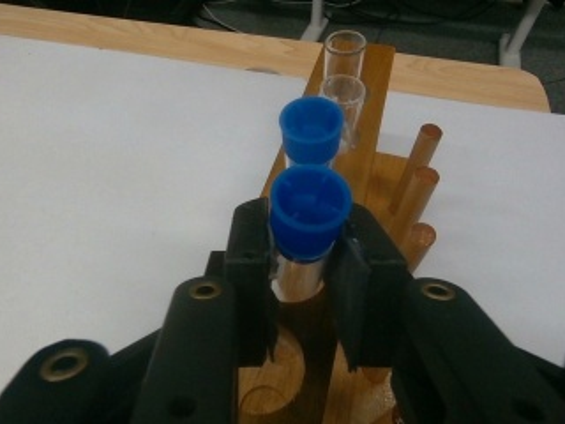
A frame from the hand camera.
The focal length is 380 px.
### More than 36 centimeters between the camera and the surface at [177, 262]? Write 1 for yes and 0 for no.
0

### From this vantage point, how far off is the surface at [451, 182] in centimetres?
25 centimeters

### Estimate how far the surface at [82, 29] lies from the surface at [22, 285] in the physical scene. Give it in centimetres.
34 centimeters

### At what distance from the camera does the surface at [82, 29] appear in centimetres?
42 centimeters

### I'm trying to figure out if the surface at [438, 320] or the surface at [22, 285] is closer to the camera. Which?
the surface at [438, 320]

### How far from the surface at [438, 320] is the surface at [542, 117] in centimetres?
30 centimeters

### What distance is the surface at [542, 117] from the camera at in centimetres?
29 centimeters

